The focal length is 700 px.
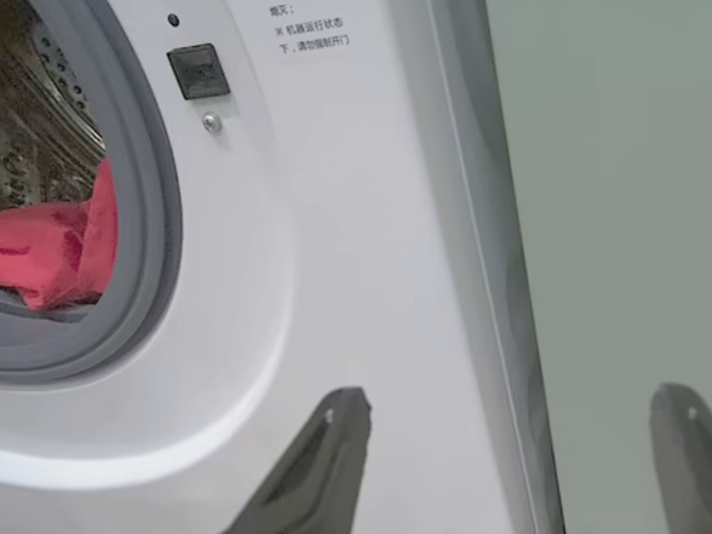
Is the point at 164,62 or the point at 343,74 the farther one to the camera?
the point at 164,62

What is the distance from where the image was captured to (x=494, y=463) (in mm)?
410

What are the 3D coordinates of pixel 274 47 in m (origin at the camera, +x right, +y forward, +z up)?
(-0.031, 0.320, 0.091)

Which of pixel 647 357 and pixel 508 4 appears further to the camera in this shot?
pixel 647 357

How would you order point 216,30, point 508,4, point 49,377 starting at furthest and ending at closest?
1. point 49,377
2. point 216,30
3. point 508,4

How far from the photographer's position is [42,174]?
0.771 meters

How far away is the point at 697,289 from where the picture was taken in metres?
0.325

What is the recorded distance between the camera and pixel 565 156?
1.037 ft

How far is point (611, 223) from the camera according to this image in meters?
0.324

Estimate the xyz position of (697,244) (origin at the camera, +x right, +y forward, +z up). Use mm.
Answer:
(163, 316, 12)

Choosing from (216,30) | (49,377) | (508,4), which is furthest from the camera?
(49,377)

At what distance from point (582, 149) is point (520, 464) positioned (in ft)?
0.685

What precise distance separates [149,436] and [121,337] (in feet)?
0.277

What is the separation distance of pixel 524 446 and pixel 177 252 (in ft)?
0.759

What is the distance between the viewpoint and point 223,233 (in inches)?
16.03

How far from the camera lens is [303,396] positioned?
1.384ft

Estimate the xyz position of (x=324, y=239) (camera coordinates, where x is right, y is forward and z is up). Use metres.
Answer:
(-0.014, 0.362, 0.013)

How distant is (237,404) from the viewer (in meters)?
0.463

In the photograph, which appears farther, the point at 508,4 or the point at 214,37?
the point at 214,37

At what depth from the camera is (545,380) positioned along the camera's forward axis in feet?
1.249

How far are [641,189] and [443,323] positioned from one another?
0.121 m

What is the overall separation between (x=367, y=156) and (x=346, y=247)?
50 millimetres

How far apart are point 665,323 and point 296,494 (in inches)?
11.96
